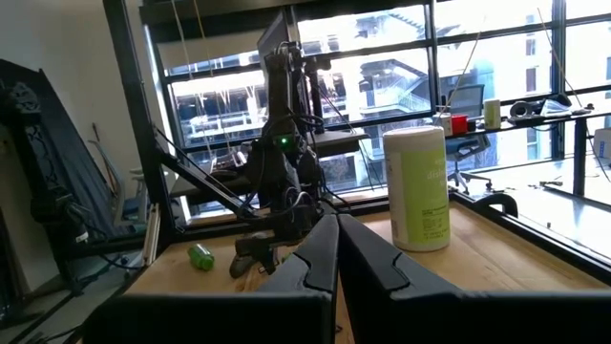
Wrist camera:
the point at 92,139 camera depth = 3.0 meters.
depth reading for the point at 361,119 = 3.6 meters.
the point at 158,51 camera depth = 3.3 meters.
the point at 388,29 or the point at 37,91 in front = The point at 37,91.
3D dist the point at 37,91 to the point at 158,51 = 1.2 meters.
the point at 45,108 z-depth = 2.4 meters.
distance the point at 361,119 to the point at 347,140 = 2.5 meters.
the point at 347,140 distance from viewpoint = 1.2 meters.
